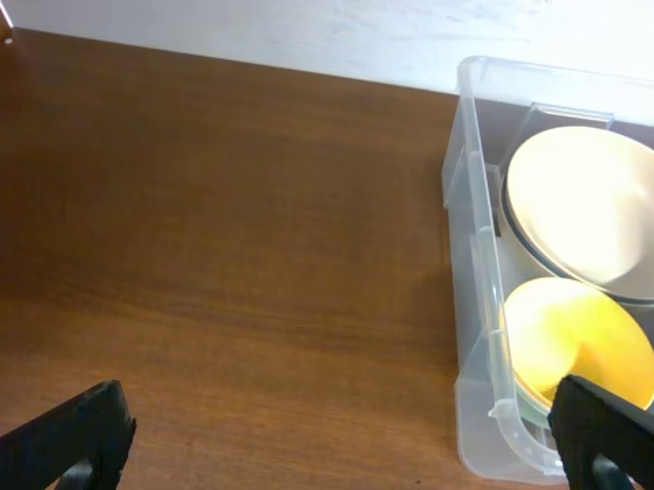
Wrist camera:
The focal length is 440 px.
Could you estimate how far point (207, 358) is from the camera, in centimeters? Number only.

38.2

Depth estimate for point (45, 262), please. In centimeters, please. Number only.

43.2

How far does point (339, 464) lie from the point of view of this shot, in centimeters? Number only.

33.8

